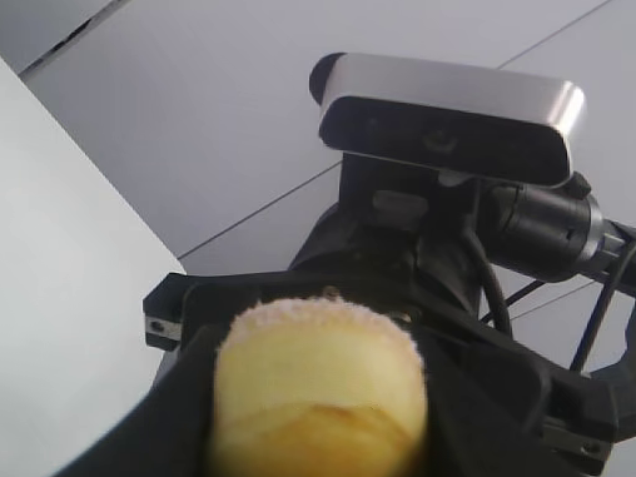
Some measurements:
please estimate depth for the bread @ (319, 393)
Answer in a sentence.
In camera coordinates, the bread @ (319, 393) has a depth of 8.1 cm.

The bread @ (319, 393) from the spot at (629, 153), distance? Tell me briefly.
Straight-line distance, the bread @ (319, 393) to the spot at (629, 153): 91.2 cm.

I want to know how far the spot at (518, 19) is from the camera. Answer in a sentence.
The spot at (518, 19) has a depth from the camera of 77.8 cm.

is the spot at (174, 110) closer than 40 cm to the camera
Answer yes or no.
no

